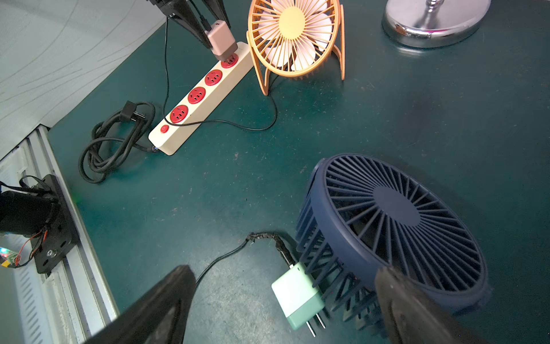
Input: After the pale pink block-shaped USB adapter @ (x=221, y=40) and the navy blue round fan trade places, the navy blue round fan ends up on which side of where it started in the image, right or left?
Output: left
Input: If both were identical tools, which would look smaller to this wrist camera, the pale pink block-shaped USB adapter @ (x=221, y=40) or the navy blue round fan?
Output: the pale pink block-shaped USB adapter
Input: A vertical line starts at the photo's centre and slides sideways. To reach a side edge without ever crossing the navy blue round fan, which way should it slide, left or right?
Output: left
